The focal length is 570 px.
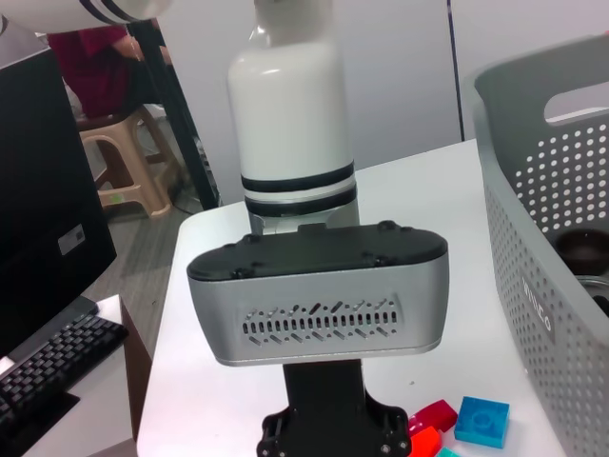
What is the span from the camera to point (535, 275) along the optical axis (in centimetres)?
32.9

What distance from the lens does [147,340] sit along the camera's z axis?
5.752 feet

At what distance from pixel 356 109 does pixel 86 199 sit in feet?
1.399

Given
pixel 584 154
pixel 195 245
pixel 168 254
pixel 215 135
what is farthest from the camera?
pixel 168 254

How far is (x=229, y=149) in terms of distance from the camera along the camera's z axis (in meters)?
0.850

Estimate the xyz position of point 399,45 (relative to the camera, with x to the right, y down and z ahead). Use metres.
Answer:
(0.124, -0.261, 0.808)

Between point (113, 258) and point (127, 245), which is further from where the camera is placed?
point (127, 245)

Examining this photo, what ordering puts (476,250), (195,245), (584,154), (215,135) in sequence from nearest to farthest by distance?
(584,154) → (476,250) → (195,245) → (215,135)

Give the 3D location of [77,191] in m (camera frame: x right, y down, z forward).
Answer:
(-0.342, -0.060, 0.854)

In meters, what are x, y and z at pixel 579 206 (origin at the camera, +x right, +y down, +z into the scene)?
(0.232, -0.023, 0.501)

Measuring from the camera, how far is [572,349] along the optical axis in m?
0.298

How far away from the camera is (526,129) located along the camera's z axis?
46.1 centimetres

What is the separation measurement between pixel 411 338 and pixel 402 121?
26.98 inches

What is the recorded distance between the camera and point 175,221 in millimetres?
2360

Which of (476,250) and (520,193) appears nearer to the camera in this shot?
(520,193)

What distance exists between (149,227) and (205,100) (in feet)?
5.420

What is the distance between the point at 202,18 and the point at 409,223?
0.382m

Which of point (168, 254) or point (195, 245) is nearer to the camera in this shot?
point (195, 245)

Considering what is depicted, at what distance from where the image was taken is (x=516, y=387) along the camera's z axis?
1.379ft

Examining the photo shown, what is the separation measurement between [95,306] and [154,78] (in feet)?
1.500

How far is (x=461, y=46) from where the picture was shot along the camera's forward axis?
2.670ft

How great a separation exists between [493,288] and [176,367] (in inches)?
11.61

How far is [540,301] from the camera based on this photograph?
333 millimetres
